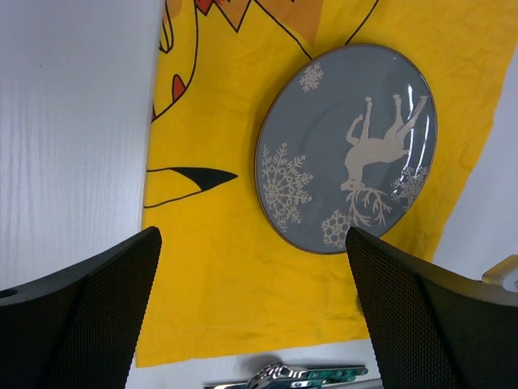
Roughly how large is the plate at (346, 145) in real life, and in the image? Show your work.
Real size ~ 21.0 cm
Edge pixels: (319, 253), (371, 45)
Size in pixels = sqrt((371 - 319)**2 + (253 - 45)**2) = 214 px
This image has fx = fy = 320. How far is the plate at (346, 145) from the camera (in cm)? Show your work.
Distance = focal length * real size / size in pixels = 320 * 21.0 / 214 = 31.4 cm
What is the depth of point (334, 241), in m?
0.352
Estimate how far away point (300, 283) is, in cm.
37.2
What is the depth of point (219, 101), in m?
0.270
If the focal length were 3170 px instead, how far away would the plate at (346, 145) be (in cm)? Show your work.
Distance = focal length * real size / size in pixels = 3170 * 21.0 / 214 = 311.1 cm
